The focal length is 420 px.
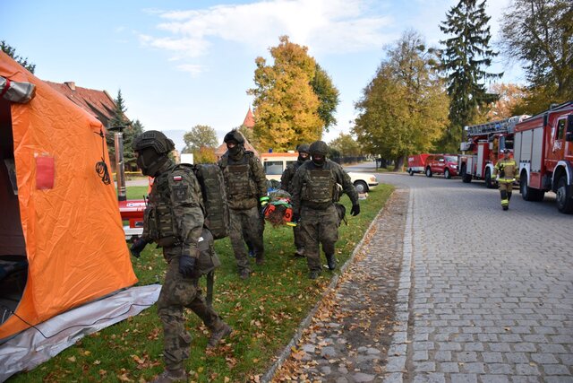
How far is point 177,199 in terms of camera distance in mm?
3303

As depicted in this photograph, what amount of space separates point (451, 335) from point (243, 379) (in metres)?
2.26

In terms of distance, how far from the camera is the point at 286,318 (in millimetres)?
4680

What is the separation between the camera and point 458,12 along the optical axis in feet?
141

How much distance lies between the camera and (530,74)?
2688 centimetres

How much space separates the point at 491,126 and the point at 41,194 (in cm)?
2254

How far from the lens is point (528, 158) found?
15602mm

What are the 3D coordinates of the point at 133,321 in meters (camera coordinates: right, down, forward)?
(-1.68, 1.43, 4.60)

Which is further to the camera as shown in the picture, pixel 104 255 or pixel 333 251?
pixel 333 251

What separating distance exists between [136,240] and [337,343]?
7.51 ft

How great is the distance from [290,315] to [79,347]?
7.14ft

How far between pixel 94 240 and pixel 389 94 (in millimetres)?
39290

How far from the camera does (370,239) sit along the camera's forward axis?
31.8 feet

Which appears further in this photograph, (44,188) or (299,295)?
(299,295)

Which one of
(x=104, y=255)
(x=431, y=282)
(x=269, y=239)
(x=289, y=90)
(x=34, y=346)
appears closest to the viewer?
(x=34, y=346)

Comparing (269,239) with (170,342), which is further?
(269,239)

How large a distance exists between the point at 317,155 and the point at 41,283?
372cm

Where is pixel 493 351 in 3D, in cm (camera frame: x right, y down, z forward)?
(194, 150, 393)

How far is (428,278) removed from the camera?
252 inches

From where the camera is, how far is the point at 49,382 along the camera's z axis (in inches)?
133

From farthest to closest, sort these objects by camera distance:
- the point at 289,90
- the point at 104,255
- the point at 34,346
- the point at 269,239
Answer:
the point at 289,90 → the point at 269,239 → the point at 104,255 → the point at 34,346

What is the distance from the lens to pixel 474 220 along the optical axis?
11.4 m

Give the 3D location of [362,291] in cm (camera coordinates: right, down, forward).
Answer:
(108, 144, 601)
